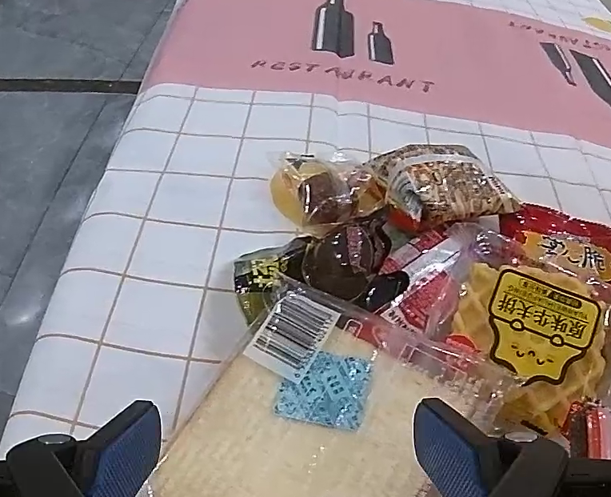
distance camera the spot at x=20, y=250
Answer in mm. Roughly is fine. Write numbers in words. eight hundred fifty-seven millimetres
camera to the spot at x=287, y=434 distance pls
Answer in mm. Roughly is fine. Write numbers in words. two hundred thirty-eight millimetres
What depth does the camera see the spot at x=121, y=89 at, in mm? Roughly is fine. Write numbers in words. one thousand two hundred four millimetres
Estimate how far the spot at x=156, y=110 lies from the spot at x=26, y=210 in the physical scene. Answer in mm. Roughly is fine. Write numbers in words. five hundred eighty-six millimetres
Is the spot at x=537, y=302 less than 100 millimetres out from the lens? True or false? false
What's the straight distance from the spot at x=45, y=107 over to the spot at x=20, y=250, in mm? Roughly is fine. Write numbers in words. four hundred twenty-four millimetres
